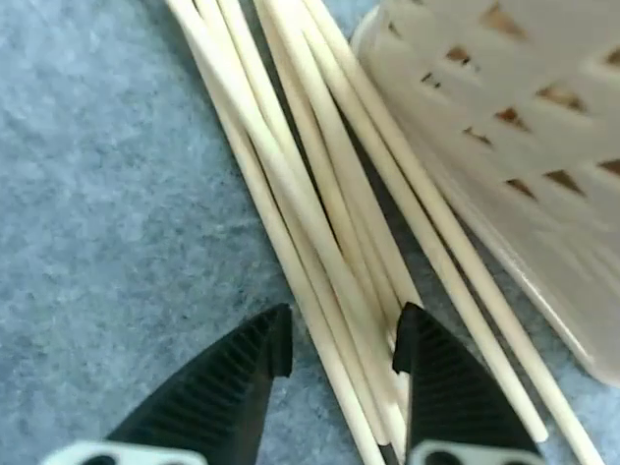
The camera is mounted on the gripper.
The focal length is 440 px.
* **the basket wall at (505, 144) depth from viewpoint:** 3.6 in
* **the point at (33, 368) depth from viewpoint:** 4.9 in
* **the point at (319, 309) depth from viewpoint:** 5.0 in
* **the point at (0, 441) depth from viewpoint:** 4.8 in
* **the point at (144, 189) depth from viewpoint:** 5.0 in
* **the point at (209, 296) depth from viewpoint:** 5.1 in
